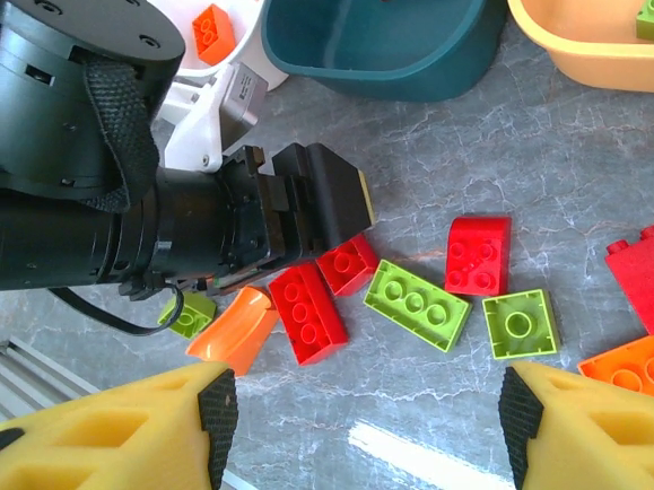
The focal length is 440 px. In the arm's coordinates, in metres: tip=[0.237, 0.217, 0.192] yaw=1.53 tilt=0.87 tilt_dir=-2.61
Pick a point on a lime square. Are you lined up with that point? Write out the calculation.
Lime square: pixel (520, 323)
Where the gripper would land if lowered straight down: (535, 348)
Error right in the image ≈ -0.008 m
Error up in the image ≈ 0.013 m
Image right, in the arm's axes = (cos(yaw), sin(yaw)) = (cos(1.53), sin(1.53)) = (0.041, 0.999)
Image up, in the arm's axes = (-sin(yaw), cos(yaw)) = (-0.999, 0.041)
Move = error right * image right + error up * image up = -0.008 * (0.041, 0.999) + 0.013 * (-0.999, 0.041) = (-0.013, -0.007) m
Target = tip + move = (0.237, 0.217) + (-0.013, -0.007) = (0.224, 0.210) m
Length of the move = sqrt((-0.013)^2 + (-0.007)^2) = 0.015 m
Lined up (within 0.02 m)? 0.015 < 0.02, so yes
